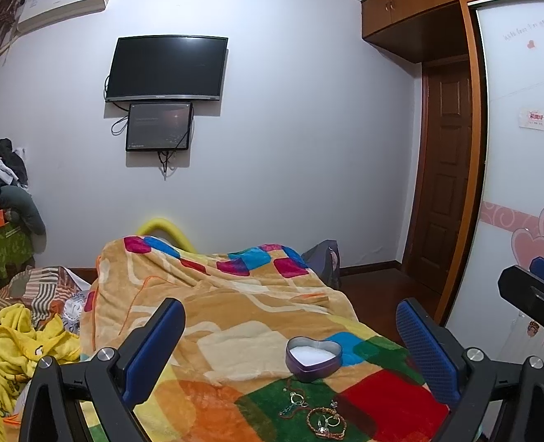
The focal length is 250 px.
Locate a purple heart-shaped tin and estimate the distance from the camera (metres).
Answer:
(313, 357), 0.397 metres

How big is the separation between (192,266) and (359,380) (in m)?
0.658

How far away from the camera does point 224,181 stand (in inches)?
62.23

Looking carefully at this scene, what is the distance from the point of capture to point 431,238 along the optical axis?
6.033 feet

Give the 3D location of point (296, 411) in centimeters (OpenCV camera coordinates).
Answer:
(3.0, 27.3, 28.8)

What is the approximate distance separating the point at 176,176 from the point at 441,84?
220.2 cm

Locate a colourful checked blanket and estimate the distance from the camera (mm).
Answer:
(224, 334), 474 mm

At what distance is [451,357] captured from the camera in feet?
0.193

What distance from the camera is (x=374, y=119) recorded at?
180.2 centimetres

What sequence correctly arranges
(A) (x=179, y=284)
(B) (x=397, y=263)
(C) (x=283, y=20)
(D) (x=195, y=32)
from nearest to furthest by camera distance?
(A) (x=179, y=284)
(D) (x=195, y=32)
(C) (x=283, y=20)
(B) (x=397, y=263)

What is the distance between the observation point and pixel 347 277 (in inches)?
80.57

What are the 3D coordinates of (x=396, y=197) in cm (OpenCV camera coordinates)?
(110.4, -22.1, 206.8)

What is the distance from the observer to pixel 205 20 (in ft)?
4.094

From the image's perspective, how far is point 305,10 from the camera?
1.404m

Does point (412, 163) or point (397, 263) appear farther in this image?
point (397, 263)

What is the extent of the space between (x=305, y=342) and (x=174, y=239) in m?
1.288

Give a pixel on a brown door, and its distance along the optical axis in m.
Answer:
(443, 193), 1.708 m

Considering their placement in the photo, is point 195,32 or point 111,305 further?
point 195,32

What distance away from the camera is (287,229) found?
180.0cm

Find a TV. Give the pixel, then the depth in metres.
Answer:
(166,67), 1.212 metres

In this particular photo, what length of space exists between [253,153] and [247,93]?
1.308 ft
